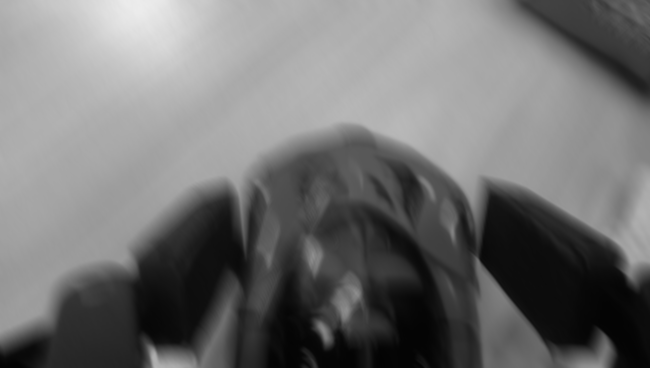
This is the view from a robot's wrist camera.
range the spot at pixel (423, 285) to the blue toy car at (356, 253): 0.7 inches.
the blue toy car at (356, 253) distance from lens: 3.1 inches.
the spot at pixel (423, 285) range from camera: 3.0 inches.
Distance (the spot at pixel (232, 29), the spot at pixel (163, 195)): 3.3 inches.
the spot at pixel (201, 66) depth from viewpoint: 5.7 inches.
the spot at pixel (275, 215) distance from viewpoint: 3.2 inches.
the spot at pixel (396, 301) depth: 2.9 inches.
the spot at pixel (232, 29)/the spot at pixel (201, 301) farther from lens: The spot at pixel (232, 29).
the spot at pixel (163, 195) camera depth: 4.8 inches.
